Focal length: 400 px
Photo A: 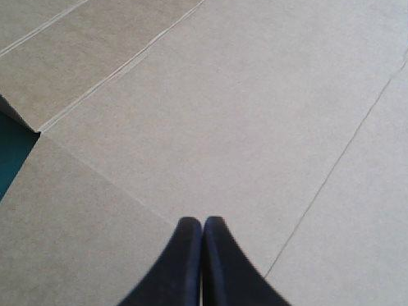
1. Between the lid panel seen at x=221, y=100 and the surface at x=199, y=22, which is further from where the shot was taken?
the surface at x=199, y=22
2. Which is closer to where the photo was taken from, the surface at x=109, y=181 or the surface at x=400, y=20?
the surface at x=109, y=181
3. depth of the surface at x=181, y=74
13.5 inches
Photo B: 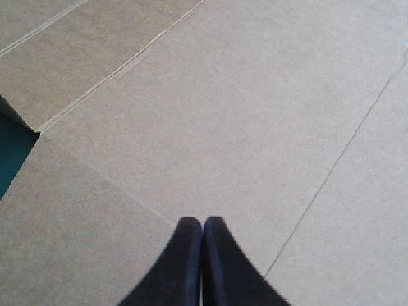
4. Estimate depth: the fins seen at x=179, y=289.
3.2 inches
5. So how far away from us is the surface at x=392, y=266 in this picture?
10.1 inches
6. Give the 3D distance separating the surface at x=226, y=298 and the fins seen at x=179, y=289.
0.4 inches
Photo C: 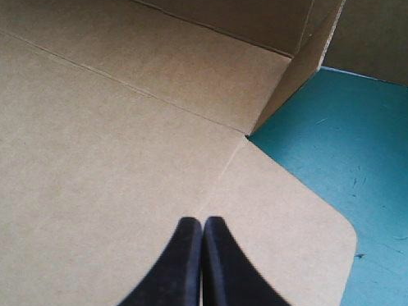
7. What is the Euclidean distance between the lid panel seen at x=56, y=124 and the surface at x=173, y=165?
3.8 inches
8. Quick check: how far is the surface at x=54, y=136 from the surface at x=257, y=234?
6.4 inches
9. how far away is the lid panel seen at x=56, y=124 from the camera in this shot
12.0 inches
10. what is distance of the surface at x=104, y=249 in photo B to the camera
10.0 inches
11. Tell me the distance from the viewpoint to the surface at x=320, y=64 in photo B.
14.0 inches
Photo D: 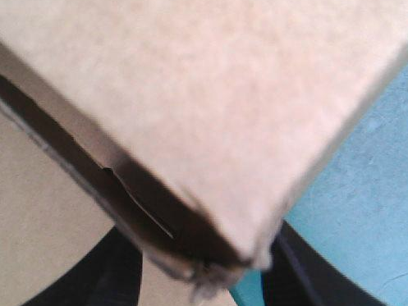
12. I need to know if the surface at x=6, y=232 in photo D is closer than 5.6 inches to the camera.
nope
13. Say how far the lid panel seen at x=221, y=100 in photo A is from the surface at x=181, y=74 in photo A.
1.8 inches
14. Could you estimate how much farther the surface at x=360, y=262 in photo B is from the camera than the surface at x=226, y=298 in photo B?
7.0 inches
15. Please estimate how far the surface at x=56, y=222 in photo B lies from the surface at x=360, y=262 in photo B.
7.6 inches
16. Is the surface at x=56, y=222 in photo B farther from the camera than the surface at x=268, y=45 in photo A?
nope
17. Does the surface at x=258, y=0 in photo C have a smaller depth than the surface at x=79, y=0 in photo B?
yep
